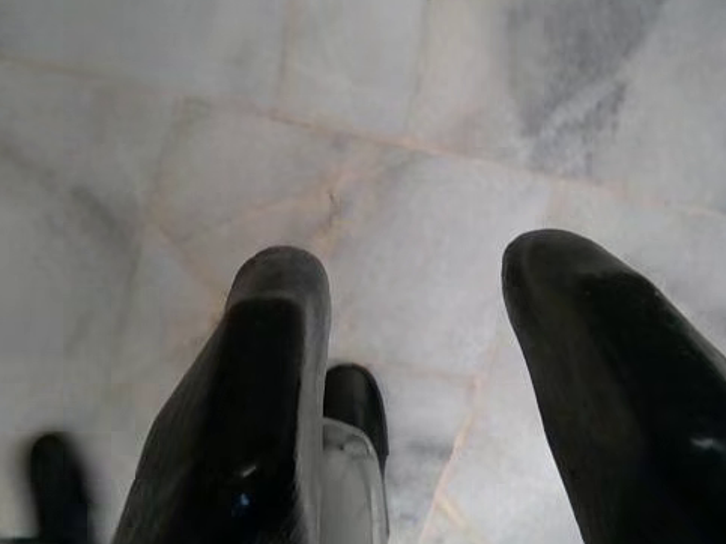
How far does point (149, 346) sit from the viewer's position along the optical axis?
2.160 feet

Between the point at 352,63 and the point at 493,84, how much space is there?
0.16 metres

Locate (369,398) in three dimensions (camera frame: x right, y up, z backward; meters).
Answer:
(0.006, -0.131, -0.628)

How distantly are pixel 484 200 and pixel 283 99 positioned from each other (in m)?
0.25

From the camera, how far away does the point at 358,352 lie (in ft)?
2.12

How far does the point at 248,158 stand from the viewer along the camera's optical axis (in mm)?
663

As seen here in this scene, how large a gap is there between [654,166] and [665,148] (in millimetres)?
23

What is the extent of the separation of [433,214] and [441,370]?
16.7 centimetres

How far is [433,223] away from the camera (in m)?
0.65

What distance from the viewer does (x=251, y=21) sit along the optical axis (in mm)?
671

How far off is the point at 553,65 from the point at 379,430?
17.11 inches

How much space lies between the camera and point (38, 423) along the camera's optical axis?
0.66 meters

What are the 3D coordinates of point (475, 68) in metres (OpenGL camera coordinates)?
(0.124, 0.224, -0.661)

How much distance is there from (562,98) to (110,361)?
22.52 inches

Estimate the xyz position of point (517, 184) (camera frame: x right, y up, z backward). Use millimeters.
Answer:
(167, 95, -654)

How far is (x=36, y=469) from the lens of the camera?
589mm

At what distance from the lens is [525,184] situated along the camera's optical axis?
2.145 ft

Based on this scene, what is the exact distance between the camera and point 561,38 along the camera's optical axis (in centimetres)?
66.0
